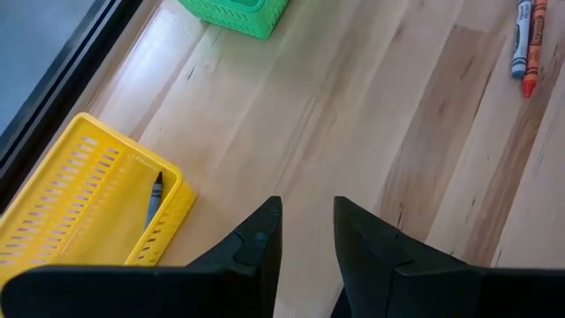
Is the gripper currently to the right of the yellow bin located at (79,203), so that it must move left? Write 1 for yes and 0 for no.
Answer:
1
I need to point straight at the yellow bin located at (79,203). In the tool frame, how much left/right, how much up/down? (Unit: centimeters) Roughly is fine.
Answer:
left: 19 centimetres; down: 7 centimetres
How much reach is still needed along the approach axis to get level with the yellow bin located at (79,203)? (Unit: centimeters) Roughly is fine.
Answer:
13 centimetres
